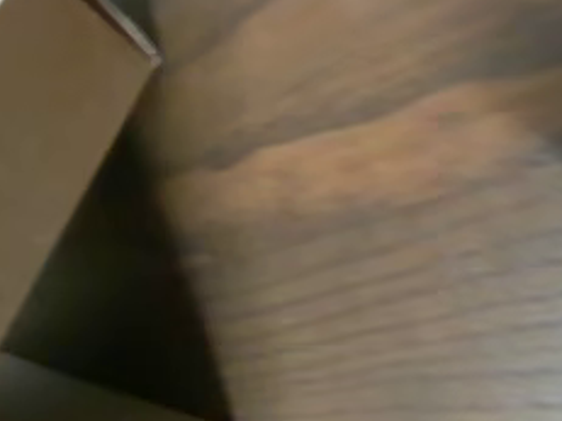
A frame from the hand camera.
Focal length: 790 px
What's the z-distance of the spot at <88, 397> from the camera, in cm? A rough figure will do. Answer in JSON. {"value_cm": 25}
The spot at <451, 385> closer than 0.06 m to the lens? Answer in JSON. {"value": false}
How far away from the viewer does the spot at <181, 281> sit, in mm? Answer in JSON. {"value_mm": 212}
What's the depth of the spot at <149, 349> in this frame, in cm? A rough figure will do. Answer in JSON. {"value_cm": 23}
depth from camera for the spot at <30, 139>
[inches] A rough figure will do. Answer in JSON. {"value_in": 7}
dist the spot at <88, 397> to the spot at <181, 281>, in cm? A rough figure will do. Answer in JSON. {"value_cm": 7}
